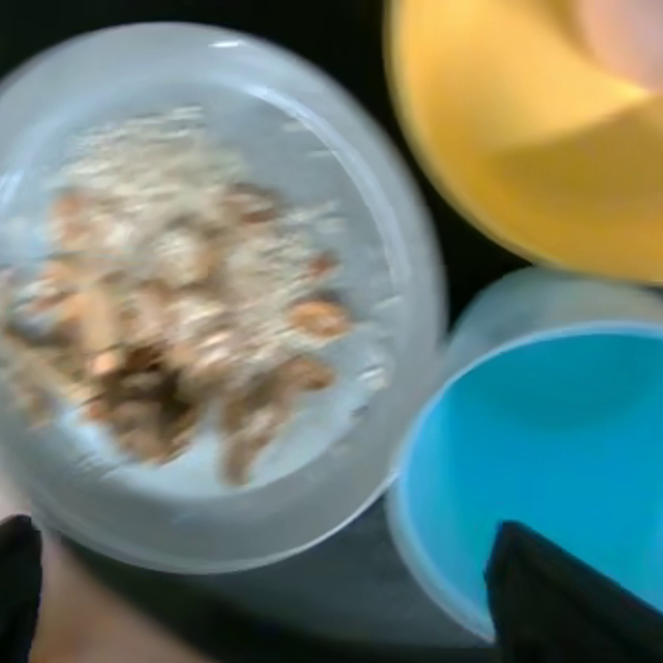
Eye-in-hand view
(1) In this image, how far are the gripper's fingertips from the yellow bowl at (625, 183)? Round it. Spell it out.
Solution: fifteen centimetres
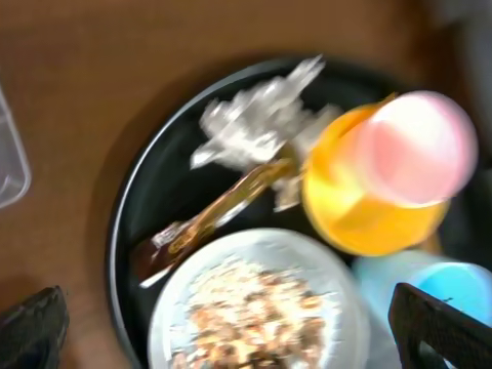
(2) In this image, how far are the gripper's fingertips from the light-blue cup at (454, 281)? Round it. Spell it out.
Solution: twenty-three centimetres
